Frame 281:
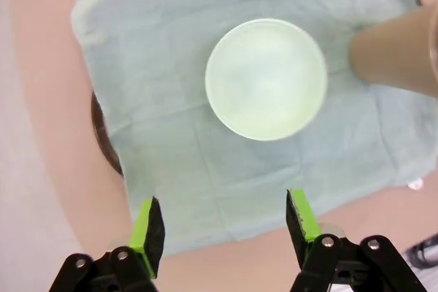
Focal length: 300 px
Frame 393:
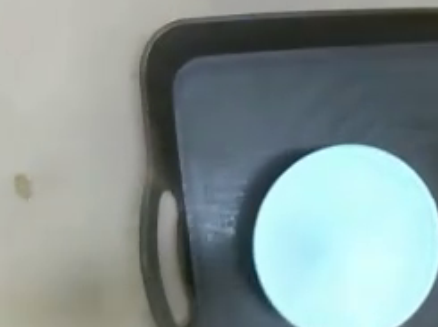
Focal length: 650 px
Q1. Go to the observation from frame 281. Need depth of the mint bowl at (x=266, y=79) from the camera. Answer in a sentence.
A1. The camera sees the mint bowl at (x=266, y=79) at a depth of 302 millimetres.

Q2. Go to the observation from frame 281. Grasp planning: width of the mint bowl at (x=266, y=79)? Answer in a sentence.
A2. The mint bowl at (x=266, y=79) is approximately 117 millimetres in width.

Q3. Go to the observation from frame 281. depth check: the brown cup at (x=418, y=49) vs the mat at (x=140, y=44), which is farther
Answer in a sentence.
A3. In terms of distance to the camera, between the brown cup at (x=418, y=49) and the mat at (x=140, y=44) the larger belongs to the mat.

